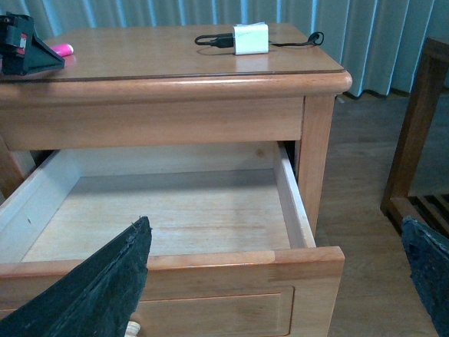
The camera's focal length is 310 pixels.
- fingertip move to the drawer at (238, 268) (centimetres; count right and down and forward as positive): -1, 13, 9
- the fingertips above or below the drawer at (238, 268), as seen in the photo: above
